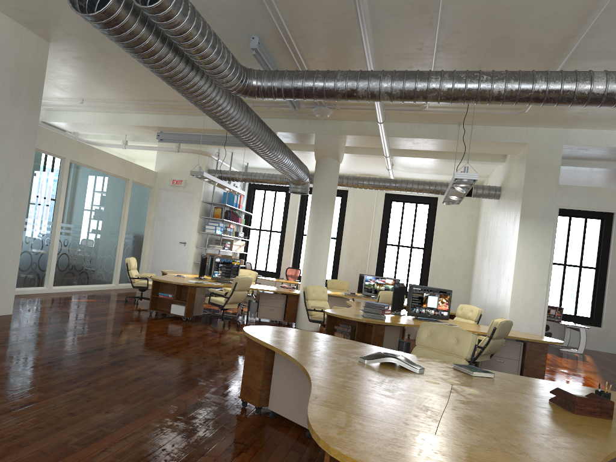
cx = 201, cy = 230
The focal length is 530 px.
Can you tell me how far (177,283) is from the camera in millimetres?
10098

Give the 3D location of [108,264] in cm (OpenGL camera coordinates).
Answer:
(-248, -91, -1427)

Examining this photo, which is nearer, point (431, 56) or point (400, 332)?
point (431, 56)

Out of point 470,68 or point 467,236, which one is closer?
point 470,68

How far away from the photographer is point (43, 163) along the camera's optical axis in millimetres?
11322

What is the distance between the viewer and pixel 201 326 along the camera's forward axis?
9921 mm

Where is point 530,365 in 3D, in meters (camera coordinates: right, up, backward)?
(5.04, -2.06, -8.16)

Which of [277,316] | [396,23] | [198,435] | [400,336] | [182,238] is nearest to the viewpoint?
[198,435]

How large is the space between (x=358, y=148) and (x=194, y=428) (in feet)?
34.8

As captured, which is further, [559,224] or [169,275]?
[559,224]

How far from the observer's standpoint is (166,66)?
5.76m

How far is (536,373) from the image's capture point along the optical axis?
8.12 metres

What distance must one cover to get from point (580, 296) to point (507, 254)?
1602 centimetres

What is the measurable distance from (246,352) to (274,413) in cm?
61

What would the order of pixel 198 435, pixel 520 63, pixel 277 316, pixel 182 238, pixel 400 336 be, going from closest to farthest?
1. pixel 198 435
2. pixel 520 63
3. pixel 400 336
4. pixel 277 316
5. pixel 182 238

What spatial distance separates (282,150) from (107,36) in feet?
19.7

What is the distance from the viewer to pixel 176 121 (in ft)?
40.8

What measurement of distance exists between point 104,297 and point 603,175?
40.7 feet

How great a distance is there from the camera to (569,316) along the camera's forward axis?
15434 mm

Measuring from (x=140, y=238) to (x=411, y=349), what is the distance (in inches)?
324

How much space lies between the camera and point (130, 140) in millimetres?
15914

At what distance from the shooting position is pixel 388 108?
9.67 m

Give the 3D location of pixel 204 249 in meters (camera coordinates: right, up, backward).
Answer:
(0.09, -0.58, -16.26)
